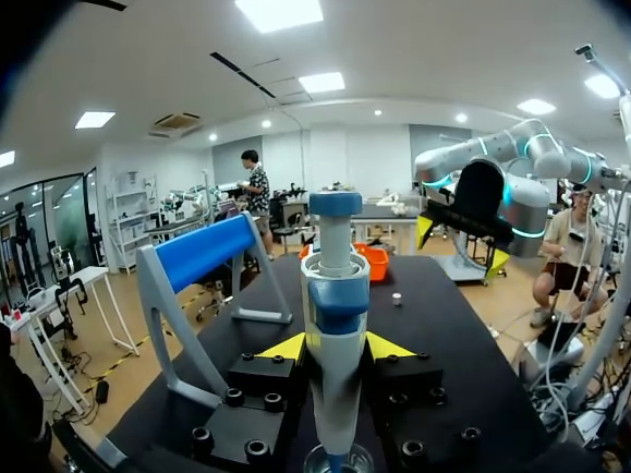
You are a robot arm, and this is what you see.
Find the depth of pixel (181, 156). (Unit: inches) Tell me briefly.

In this image, the depth of pixel (181, 156) is roughly 197.6 inches.

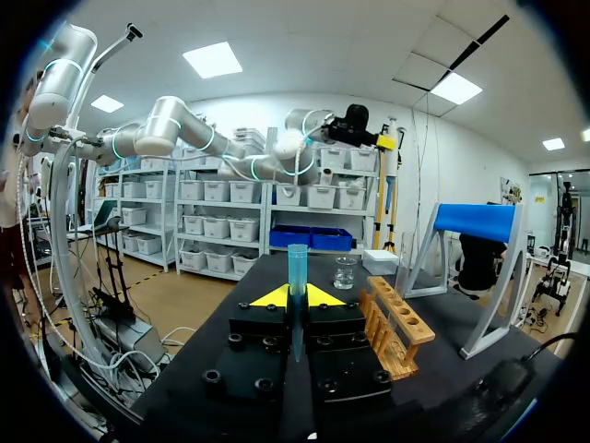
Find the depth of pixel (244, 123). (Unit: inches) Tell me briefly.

In this image, the depth of pixel (244, 123) is roughly 98.1 inches.

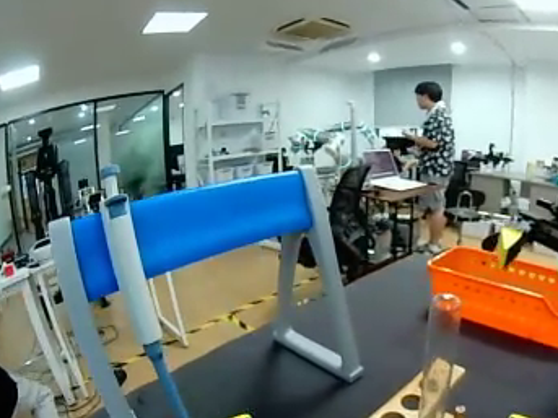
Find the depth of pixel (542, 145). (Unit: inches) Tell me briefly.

In this image, the depth of pixel (542, 145) is roughly 151.7 inches.

